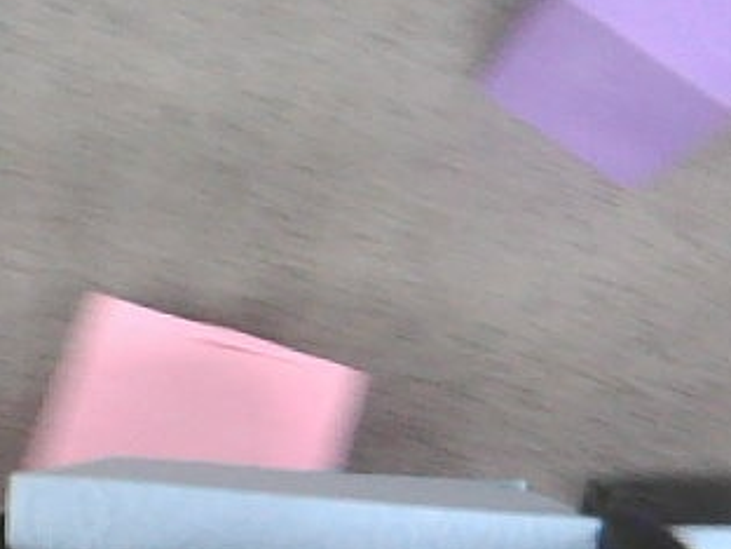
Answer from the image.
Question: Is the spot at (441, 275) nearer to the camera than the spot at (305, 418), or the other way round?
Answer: The spot at (305, 418).

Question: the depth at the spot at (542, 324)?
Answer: About 345 mm.

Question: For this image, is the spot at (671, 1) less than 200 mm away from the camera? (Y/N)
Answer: N.

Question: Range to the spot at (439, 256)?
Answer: About 342 mm.

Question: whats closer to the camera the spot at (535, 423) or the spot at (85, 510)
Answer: The spot at (85, 510).

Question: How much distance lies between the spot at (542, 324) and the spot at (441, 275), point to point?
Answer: About 34 mm.

